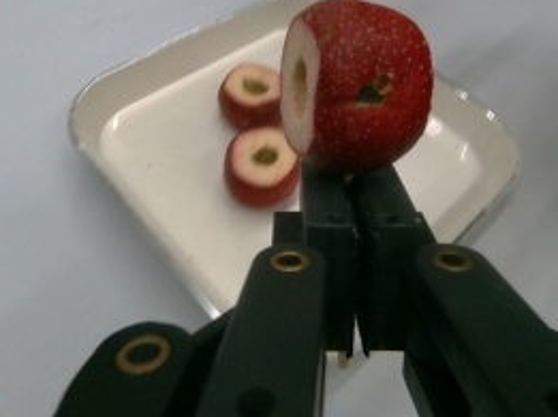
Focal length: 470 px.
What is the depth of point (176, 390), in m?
0.052
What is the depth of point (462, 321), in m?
0.057
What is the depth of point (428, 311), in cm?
6.4
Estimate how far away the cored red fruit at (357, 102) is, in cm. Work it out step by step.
True size ≈ 3.1 cm
Edges: (357, 1), (357, 170)
Apparent size = 170 − 1 = 169 px
Distance from the camera = focal length × true size / apparent size = 470 × 3.1 / 169 = 8.6 cm
